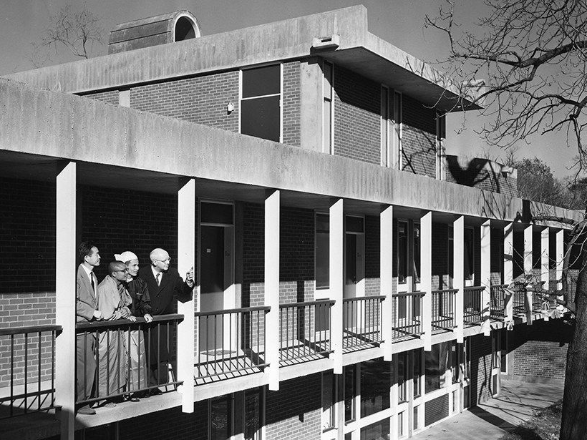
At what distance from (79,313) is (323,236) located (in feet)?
28.4

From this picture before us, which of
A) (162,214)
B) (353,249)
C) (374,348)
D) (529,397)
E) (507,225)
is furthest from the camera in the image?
(529,397)

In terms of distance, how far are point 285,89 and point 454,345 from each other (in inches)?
414

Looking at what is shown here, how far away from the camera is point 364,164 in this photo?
13590mm

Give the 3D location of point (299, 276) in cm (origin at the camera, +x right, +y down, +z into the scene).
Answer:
(13, 119, 1515)

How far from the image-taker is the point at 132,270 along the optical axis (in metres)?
8.53

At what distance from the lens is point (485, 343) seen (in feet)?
81.9

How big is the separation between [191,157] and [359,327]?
26.2 feet

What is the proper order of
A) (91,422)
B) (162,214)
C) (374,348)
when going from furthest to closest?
(374,348)
(162,214)
(91,422)

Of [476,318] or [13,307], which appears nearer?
[13,307]

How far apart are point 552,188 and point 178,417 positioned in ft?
196

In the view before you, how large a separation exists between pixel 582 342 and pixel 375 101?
7.62 meters

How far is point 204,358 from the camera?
12308 millimetres

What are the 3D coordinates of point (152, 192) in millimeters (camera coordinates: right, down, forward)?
(-2282, -439, 11571)

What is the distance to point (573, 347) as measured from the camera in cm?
1528

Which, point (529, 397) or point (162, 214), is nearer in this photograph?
point (162, 214)

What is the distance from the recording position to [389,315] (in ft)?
47.1

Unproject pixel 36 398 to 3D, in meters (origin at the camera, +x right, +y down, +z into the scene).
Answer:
(-3.00, 2.09, 8.35)

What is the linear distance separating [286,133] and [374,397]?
6.88 m

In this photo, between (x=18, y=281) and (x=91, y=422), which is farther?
(x=18, y=281)

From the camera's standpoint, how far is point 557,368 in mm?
28766

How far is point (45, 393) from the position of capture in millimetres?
8171

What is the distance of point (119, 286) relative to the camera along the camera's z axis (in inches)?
339
